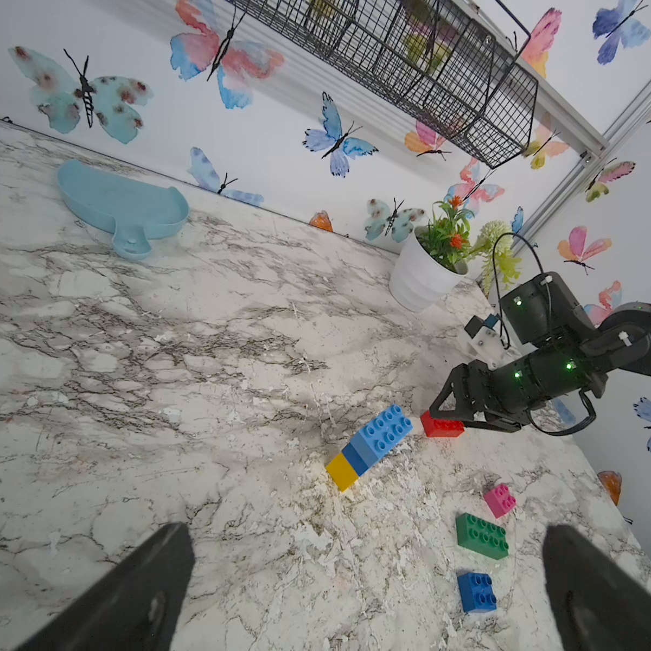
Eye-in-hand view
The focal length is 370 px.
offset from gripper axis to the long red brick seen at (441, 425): 110 mm right, 254 mm down
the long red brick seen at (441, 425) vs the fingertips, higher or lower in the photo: higher
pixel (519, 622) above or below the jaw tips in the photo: below
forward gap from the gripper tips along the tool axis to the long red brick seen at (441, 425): 342 mm
